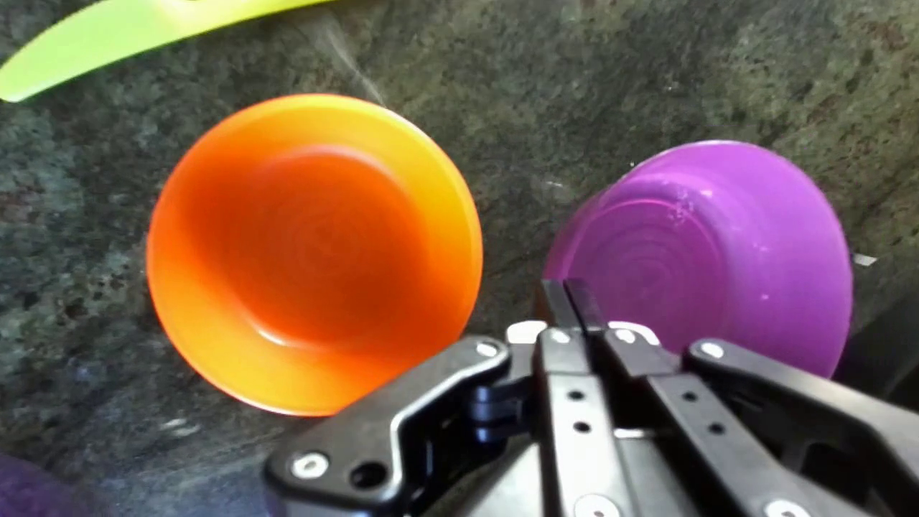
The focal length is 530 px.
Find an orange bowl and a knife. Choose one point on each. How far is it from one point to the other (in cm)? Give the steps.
Orange bowl: pixel (314, 241), depth ≈ 23.0 cm
Knife: pixel (119, 27), depth ≈ 21.3 cm
Difference across the image ≈ 11.3 cm
Depth difference = 23.0 - 21.3 = 1.7 cm
Distance = √(difference across the image² + depth difference²) = √(11.3² + 1.7²) = 11.4 cm
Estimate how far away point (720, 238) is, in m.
0.219
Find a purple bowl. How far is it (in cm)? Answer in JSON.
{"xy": [703, 246], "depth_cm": 22.2}
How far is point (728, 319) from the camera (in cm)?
22.8
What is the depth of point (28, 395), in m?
0.224
